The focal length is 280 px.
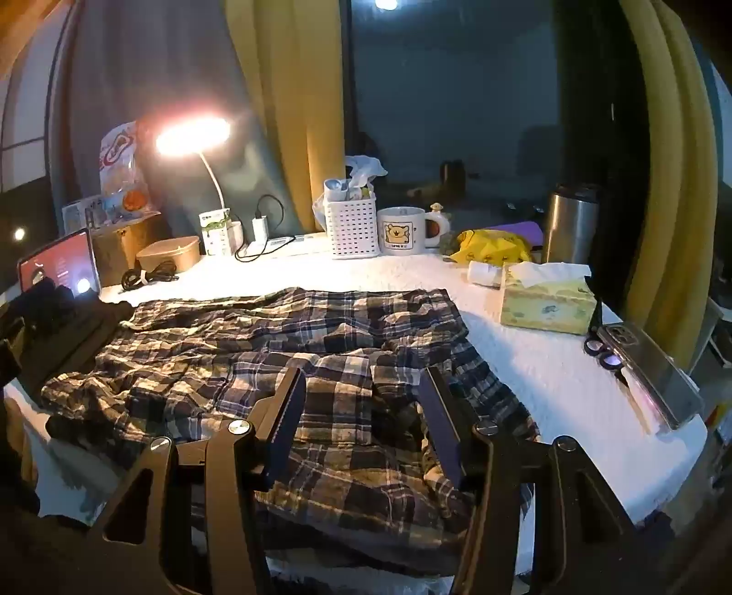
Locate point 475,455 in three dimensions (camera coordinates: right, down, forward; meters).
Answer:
(0.033, 0.044, 0.068)

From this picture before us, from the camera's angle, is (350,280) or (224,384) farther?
(350,280)

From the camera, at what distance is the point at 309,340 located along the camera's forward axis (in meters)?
0.29

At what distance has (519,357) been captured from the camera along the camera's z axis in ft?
0.85

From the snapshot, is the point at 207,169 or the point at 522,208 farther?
the point at 522,208

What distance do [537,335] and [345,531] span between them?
0.29m

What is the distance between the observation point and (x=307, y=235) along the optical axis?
2.094 feet

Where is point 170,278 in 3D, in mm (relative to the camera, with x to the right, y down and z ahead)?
(-417, -52, 514)

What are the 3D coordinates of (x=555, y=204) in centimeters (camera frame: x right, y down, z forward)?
(27.4, -13.7, 31.3)

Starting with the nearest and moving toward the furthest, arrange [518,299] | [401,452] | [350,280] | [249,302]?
1. [401,452]
2. [518,299]
3. [249,302]
4. [350,280]

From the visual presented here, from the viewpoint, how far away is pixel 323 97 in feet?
1.43

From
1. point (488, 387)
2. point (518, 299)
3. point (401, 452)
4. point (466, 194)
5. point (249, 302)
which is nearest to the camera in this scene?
point (401, 452)

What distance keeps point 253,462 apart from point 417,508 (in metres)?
0.09

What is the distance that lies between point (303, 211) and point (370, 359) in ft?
1.55

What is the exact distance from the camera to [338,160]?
53.4 cm

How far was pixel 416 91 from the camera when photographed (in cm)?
54.6

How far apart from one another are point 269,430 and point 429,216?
1.733 feet

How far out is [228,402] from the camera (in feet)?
0.64

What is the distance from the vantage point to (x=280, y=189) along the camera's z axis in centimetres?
56.0

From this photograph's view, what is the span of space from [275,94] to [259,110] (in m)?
0.05

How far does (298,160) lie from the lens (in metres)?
0.54

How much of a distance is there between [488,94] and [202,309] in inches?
33.97

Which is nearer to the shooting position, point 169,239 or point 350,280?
point 350,280
